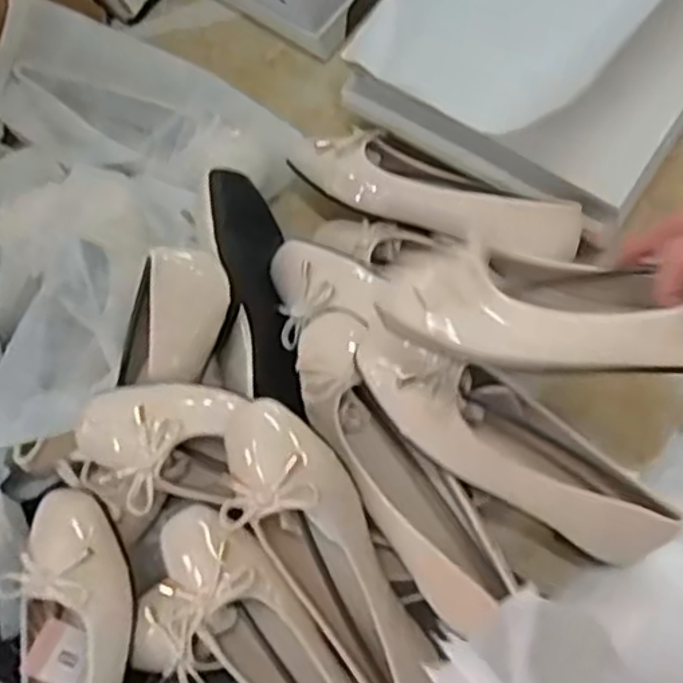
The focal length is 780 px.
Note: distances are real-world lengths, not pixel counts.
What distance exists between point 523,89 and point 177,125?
33.1 centimetres

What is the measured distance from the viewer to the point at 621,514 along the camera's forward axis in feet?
1.740

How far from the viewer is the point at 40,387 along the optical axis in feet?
2.153

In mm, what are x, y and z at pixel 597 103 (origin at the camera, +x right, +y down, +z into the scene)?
(194, -180, 565)

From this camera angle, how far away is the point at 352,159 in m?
0.643

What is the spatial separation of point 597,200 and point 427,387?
21.3cm

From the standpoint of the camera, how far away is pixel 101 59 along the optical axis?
732mm

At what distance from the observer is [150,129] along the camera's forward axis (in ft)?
2.384

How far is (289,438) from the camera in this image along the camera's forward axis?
53.1cm

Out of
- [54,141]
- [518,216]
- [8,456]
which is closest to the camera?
[518,216]

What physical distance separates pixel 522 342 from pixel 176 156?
420mm

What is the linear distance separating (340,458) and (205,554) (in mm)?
116

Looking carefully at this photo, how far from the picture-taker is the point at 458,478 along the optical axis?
53.7 cm

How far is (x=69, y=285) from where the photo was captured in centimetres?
66.8

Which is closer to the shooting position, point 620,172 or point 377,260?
point 620,172

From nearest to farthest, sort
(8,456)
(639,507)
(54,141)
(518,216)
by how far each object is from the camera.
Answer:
(639,507) → (518,216) → (8,456) → (54,141)

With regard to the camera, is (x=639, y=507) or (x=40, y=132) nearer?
(x=639, y=507)

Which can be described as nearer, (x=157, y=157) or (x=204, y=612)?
(x=204, y=612)

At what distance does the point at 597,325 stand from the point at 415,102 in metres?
0.316

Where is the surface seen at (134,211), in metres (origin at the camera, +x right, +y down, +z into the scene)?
(-0.178, -0.116, 0.710)

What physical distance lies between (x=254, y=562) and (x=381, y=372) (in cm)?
16.0

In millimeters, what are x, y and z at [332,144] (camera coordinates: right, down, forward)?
(-6, -166, 651)

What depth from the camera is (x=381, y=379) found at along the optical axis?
52.6 centimetres
